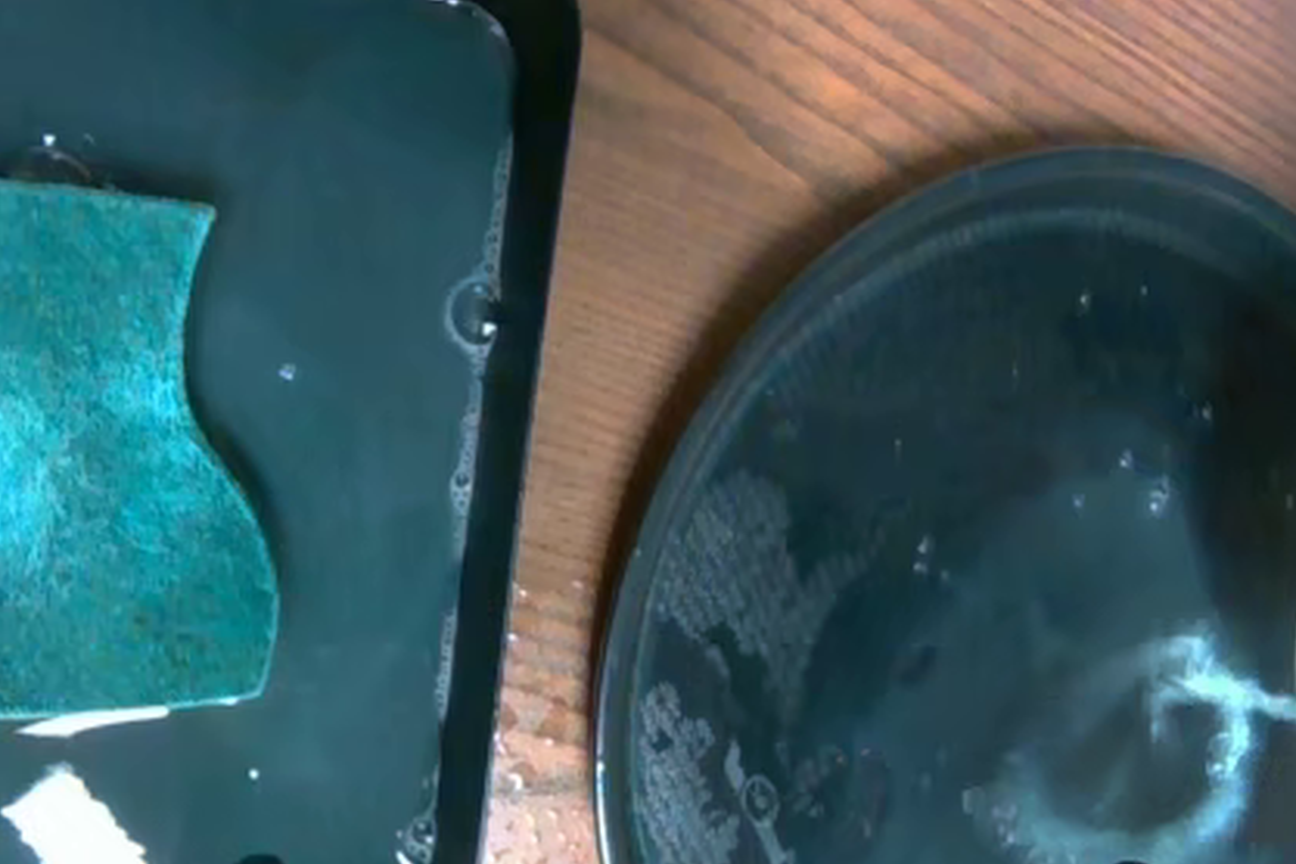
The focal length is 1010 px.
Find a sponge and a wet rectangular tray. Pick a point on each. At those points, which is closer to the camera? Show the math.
Sponge: at (63, 449), depth ≈ 21.2 cm
Wet rectangular tray: at (393, 184), depth ≈ 25.7 cm
Depths: 21.2 < 25.7
Answer: sponge
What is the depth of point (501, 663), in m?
0.263
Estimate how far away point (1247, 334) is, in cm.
36.5
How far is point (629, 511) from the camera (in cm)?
29.2
